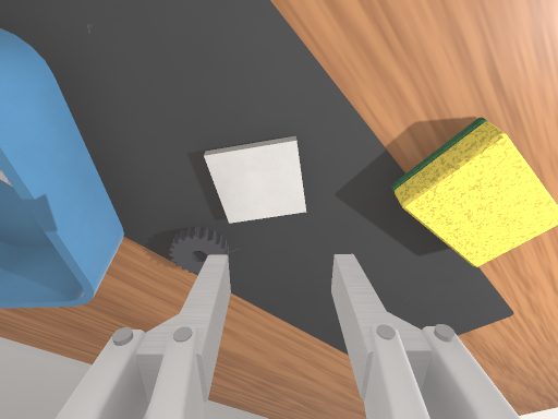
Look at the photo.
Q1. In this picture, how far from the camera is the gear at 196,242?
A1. Approx. 24.9 centimeters.

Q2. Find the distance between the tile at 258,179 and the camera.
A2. Approx. 21.6 centimeters.

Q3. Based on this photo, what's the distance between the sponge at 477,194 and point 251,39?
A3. Approx. 18.1 centimeters.

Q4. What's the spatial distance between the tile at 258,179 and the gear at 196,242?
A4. Approx. 8.1 centimeters.

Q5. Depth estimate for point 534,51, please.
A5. Approx. 17.4 centimeters.

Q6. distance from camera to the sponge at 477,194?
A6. Approx. 20.6 centimeters.

